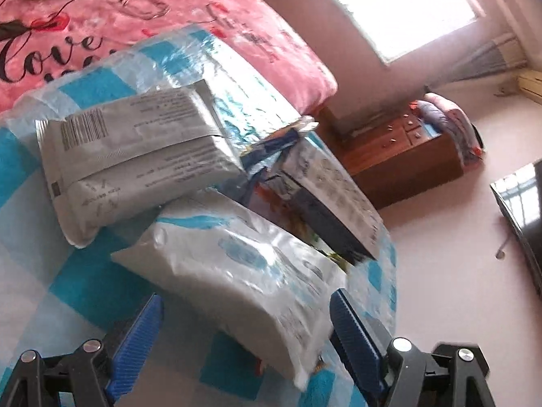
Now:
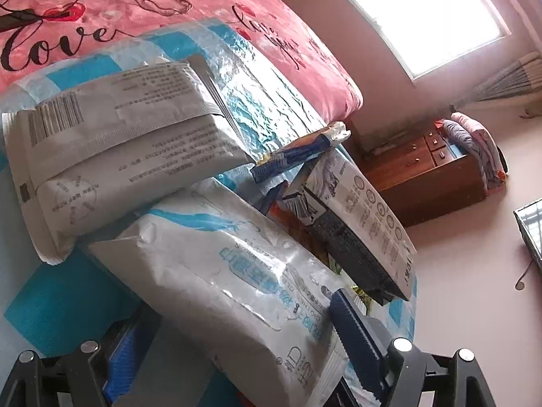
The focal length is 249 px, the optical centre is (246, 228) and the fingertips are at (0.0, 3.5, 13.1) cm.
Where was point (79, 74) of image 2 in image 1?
[88, 88]
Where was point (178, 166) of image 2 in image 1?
[184, 177]
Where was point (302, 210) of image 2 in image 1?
[281, 188]
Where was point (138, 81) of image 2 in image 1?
[153, 104]
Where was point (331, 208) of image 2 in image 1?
[304, 186]
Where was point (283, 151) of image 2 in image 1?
[262, 142]
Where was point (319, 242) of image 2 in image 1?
[296, 214]
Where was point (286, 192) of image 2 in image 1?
[267, 175]
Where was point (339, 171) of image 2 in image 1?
[310, 156]
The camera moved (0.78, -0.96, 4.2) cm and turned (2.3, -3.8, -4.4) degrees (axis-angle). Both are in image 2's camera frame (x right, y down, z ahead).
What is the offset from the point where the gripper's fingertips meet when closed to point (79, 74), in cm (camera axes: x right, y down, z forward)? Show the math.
Match in image 1: (88, 88)
Lens distortion: too large to triangulate
Depth ≈ 12.5 cm
Right of the camera ≈ -12.2 cm
Down from the camera ≈ -11.3 cm
Offset = (right, down, depth) − fingertips = (-12.2, -11.3, 12.5) − (0.0, 3.5, 13.1) = (-12.2, -14.8, -0.6) cm
Between the fingers? no
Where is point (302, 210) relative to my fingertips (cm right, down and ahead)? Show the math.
Match in image 1: (281, 188)
Lens distortion: small
Without the rotation = (281, 188) rotated by (-2.3, 3.8, 4.4) degrees = (300, 201)
Shift in y = 201 − 210 = -9 px, too small to triangulate
Depth ≈ 15.3 cm
Right of the camera = (x − centre x) × depth / focal length = (302 − 246) × 15.3 / 249 = 3.4 cm
Down from the camera = (y − centre y) × depth / focal length = (210 − 228) × 15.3 / 249 = -1.1 cm
Offset = (right, down, depth) − fingertips = (3.4, -1.1, 15.3) − (0.0, 3.5, 13.1) = (3.4, -4.6, 2.2) cm
Between the fingers? no
